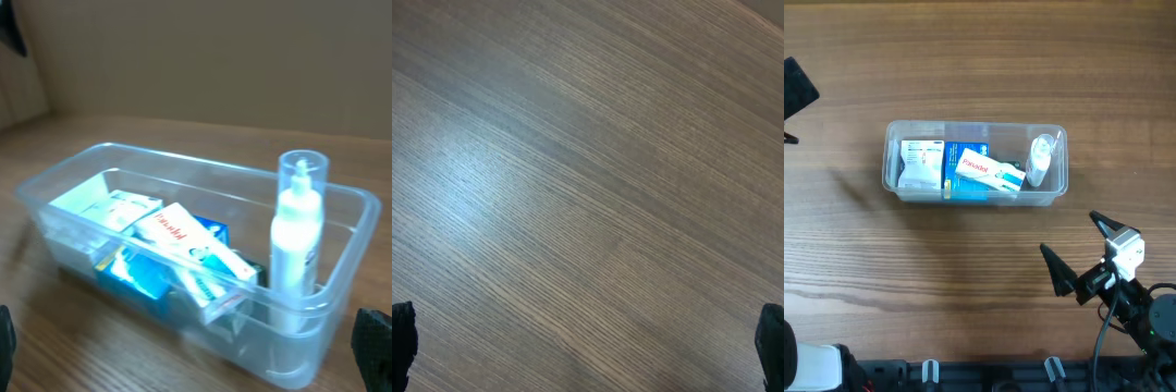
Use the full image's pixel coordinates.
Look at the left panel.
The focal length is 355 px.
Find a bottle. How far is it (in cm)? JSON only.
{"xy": [296, 256], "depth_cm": 23.0}
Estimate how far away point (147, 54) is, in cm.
75.1
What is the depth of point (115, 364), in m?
0.28
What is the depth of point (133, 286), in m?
0.30
